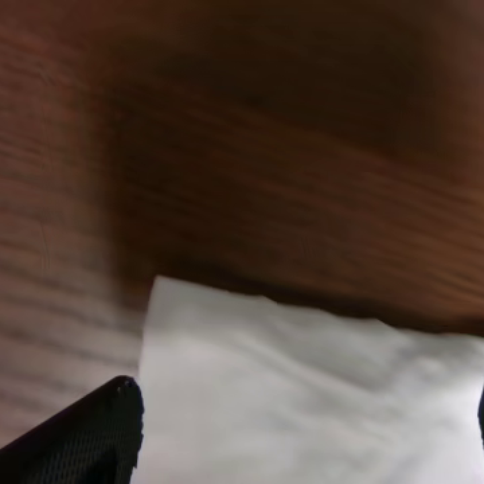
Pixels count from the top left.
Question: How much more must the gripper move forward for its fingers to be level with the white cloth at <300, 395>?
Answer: 4.7 cm

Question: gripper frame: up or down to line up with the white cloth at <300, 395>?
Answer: down

